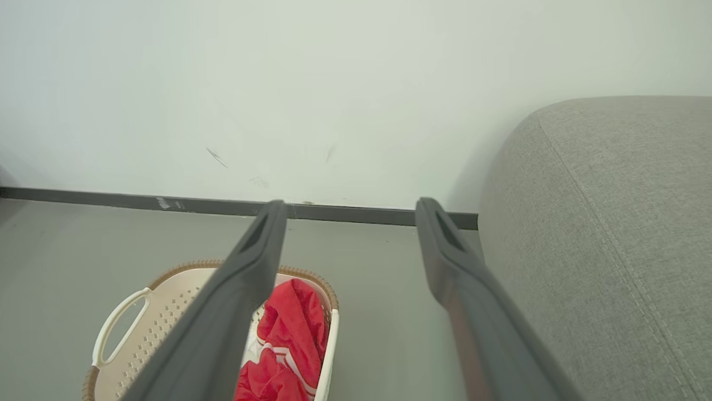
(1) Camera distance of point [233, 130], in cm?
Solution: 60.9 cm
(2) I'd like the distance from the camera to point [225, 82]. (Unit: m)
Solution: 0.544 m
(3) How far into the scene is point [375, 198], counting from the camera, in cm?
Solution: 67.2 cm
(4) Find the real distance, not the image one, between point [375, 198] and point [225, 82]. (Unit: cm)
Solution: 35.4 cm
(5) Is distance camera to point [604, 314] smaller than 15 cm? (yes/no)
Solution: no
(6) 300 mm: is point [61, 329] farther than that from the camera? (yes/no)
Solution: yes
